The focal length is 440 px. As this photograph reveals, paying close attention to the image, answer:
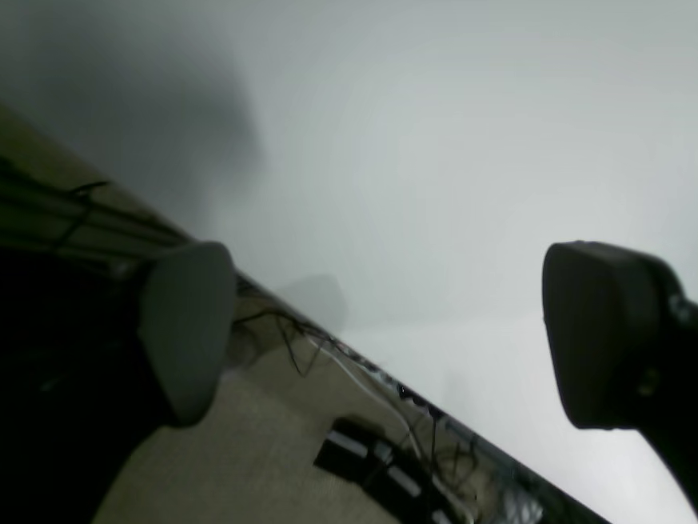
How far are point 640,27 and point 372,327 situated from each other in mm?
240

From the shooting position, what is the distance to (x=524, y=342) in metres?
0.229

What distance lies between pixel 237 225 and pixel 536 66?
19.6 cm

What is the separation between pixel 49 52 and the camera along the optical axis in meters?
0.252

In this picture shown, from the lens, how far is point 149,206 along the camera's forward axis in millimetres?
245

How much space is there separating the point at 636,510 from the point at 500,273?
146 mm

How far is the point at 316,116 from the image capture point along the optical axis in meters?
0.254

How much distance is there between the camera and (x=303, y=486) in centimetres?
86.3

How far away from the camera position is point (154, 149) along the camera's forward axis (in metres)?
0.248

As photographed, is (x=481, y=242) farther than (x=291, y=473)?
No

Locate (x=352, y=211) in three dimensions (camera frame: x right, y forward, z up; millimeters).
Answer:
(3, 247, 28)

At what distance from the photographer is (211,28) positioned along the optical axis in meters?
0.258

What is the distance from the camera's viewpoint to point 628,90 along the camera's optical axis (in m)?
0.242

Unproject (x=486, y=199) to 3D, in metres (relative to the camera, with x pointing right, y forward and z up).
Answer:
(0.079, 0.242, 0.036)

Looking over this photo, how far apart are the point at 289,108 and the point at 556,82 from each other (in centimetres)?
15.7

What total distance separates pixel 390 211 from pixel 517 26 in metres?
0.137

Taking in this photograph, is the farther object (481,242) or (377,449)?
(377,449)

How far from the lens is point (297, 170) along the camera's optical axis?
0.820ft

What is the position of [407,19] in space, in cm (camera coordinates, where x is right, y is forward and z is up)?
(3.5, 26.0, 14.4)

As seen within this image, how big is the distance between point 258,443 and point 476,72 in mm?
829
